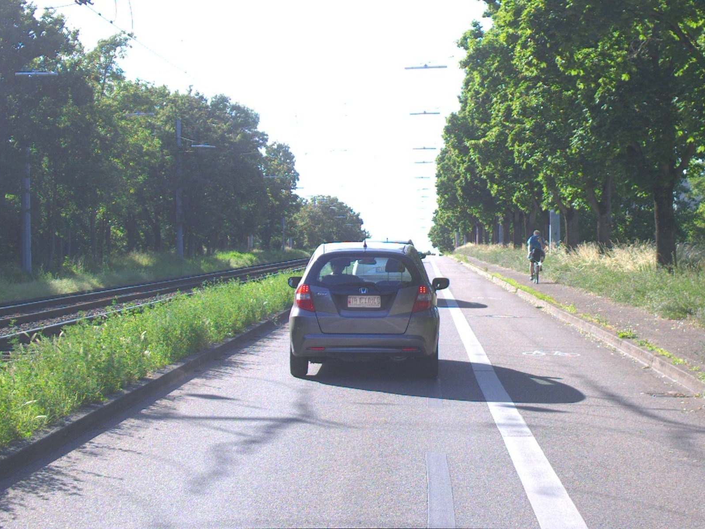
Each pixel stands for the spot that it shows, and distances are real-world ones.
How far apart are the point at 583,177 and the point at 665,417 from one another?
120ft

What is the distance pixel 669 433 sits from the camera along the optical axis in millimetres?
12334

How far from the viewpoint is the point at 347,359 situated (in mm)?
15768

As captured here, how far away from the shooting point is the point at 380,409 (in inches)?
543

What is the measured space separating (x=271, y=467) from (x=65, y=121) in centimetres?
5750

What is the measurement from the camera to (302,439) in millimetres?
11705

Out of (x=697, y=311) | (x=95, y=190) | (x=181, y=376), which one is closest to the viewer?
(x=181, y=376)

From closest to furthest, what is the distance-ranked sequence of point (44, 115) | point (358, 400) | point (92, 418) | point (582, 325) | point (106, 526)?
point (106, 526), point (92, 418), point (358, 400), point (582, 325), point (44, 115)

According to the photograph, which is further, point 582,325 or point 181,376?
point 582,325

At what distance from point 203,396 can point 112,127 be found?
53.4m

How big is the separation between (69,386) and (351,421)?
253 cm

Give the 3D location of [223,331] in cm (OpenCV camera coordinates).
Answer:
(-172, 89, 2011)

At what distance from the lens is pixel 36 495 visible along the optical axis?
9107mm

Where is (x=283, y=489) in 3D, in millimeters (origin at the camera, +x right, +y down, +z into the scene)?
(-423, 1375, 9323)

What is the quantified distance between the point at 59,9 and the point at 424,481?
198 feet

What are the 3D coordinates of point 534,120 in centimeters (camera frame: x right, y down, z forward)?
(608, -478, 5042)

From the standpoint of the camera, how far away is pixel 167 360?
1601 cm

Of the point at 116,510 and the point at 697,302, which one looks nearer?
the point at 116,510

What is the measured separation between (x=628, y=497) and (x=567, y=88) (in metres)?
32.0

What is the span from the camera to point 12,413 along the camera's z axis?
1036 centimetres

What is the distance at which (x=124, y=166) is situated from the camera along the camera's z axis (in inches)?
2969

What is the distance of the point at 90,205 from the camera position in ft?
247

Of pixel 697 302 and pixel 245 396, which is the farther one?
pixel 697 302
